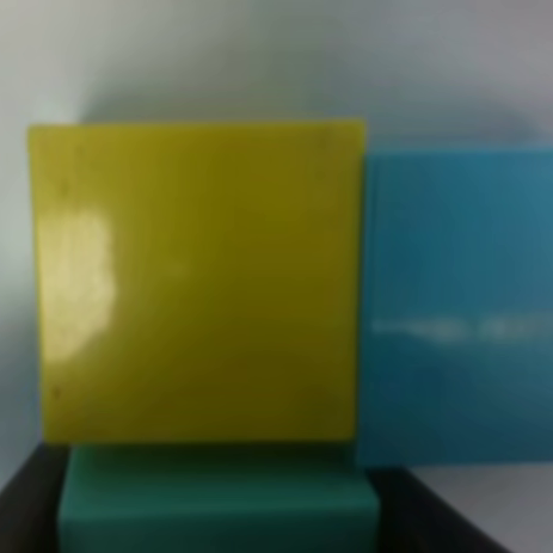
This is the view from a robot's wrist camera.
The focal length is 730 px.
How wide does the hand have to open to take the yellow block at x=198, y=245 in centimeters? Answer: 3.9
